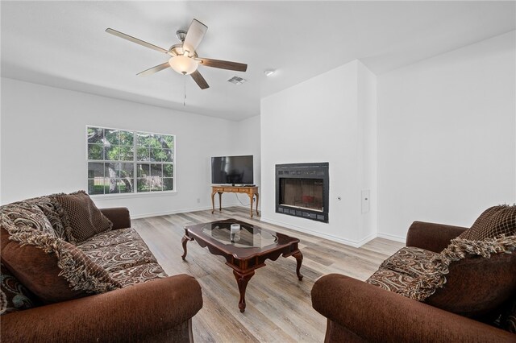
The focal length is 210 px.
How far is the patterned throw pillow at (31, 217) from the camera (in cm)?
104.4
